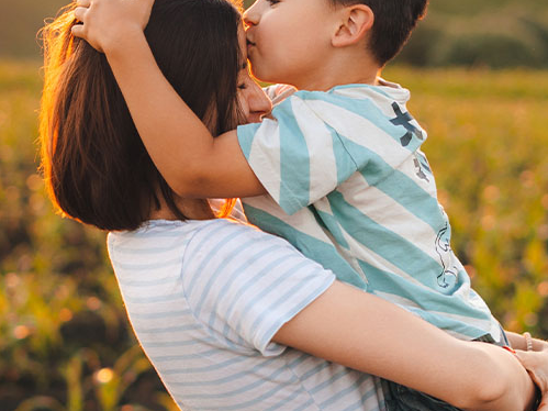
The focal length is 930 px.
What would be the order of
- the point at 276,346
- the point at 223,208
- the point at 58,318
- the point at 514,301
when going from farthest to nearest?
the point at 514,301 → the point at 58,318 → the point at 223,208 → the point at 276,346

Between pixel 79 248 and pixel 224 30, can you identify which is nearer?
pixel 224 30

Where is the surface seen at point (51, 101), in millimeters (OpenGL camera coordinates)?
(-333, 156, -1356)

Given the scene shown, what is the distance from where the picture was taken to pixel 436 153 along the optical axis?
8491 millimetres

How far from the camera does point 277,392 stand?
133cm

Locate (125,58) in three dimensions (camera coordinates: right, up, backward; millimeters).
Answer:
(-197, 196, -1223)

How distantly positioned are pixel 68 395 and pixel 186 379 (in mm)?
2910

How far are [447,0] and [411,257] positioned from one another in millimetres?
49543

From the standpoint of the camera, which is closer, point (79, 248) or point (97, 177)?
point (97, 177)

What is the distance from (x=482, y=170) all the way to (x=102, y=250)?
3.76m

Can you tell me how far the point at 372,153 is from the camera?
1333mm

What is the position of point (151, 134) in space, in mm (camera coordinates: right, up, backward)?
(-165, 96, -1238)

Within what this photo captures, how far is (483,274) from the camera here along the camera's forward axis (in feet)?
16.7

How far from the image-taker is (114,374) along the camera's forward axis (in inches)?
158

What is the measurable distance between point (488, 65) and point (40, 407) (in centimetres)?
3142

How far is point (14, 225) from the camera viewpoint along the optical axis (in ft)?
20.5

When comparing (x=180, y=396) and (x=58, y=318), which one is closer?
(x=180, y=396)

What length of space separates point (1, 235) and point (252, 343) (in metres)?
5.03

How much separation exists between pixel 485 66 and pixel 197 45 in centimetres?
3306

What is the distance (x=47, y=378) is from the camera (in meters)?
4.18

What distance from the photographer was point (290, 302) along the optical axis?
1.23m

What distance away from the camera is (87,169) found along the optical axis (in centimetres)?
131

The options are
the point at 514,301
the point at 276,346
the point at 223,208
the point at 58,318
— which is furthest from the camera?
the point at 514,301
